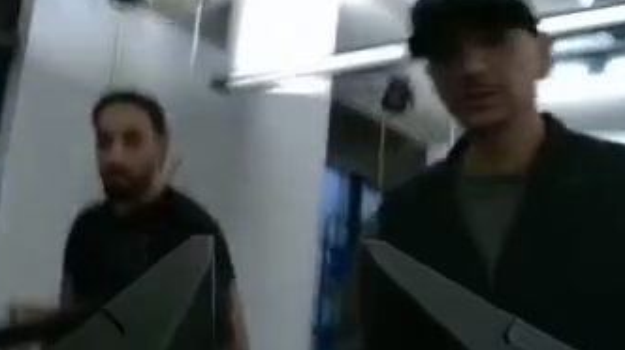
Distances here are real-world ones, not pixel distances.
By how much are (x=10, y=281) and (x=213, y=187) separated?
0.902 metres

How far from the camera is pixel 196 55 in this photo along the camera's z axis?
258.8 centimetres

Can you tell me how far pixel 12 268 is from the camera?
198.2 centimetres

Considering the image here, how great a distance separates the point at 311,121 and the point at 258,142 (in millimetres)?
324

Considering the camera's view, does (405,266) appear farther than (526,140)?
No

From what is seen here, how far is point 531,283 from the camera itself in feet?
2.520

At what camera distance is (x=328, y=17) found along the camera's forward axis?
273.7 centimetres

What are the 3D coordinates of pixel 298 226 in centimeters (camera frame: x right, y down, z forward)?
(-7.2, 23.0, 276.3)

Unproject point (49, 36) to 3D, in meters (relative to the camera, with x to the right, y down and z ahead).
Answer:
(-0.984, -0.520, 2.160)

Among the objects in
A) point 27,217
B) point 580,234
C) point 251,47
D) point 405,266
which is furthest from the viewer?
point 251,47

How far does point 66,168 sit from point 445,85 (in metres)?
1.721

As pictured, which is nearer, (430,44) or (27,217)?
(430,44)

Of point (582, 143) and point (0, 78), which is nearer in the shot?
point (582, 143)

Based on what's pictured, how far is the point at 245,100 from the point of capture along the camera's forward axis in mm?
2723

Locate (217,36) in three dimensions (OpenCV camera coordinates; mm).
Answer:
(-429, -620, 2683)

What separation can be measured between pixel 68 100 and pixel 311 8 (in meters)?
1.151

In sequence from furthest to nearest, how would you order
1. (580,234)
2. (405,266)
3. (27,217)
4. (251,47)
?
(251,47)
(27,217)
(580,234)
(405,266)

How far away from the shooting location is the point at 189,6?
259.3 centimetres

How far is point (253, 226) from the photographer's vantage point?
2.643 metres

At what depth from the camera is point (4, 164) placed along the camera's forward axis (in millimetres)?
1993

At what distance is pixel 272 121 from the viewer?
2795mm

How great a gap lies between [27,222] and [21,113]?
39.4cm

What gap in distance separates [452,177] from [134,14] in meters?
1.910
